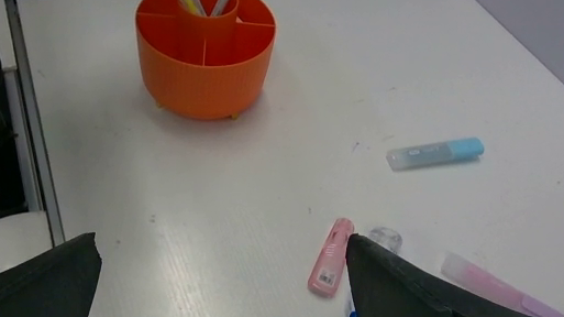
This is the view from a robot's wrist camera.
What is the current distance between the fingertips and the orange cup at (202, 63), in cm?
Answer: I estimate 33.2 cm.
